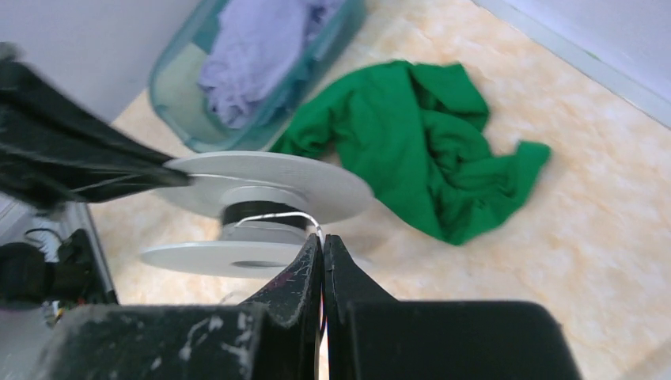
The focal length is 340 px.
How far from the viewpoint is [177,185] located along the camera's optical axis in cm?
26.6

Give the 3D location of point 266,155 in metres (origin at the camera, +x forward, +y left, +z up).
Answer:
(0.244, 0.050, 0.026)

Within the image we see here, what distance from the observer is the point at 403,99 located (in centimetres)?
39.1

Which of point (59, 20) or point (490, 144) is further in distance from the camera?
point (59, 20)

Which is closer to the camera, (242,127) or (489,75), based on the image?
(489,75)

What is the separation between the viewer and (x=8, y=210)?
0.74 m

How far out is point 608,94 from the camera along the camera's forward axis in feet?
1.20

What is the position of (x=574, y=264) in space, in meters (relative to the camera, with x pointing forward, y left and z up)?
(0.339, -0.240, -0.072)

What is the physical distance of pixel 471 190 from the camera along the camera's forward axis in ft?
1.25

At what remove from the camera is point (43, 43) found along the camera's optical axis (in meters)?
0.57

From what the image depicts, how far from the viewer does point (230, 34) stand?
1.624 feet

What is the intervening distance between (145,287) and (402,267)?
16.22 inches

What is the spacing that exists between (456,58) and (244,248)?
367 millimetres

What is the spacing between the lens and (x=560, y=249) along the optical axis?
34.7 cm

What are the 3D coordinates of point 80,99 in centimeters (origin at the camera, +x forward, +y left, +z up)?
(67.1, 50.8, 18.5)

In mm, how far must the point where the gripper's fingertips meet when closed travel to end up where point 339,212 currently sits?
187

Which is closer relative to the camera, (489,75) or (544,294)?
(544,294)

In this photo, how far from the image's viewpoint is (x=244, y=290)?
1.557 ft

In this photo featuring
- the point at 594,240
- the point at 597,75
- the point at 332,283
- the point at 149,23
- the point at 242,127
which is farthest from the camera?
the point at 149,23

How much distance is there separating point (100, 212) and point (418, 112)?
0.60 metres

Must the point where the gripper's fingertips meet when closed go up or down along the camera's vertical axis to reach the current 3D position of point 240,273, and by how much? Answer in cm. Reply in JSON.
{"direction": "down", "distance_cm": 5.5}

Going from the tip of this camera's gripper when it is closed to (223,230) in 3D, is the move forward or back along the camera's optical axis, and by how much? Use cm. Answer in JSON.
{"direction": "forward", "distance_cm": 13.4}

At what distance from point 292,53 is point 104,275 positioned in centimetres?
48.7

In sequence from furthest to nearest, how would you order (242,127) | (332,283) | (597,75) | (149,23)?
(149,23), (242,127), (597,75), (332,283)

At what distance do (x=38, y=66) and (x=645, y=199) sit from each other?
0.90m

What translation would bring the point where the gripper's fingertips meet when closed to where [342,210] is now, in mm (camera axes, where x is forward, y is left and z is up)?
(185, -10, 2)

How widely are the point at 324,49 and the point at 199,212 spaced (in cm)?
29.8
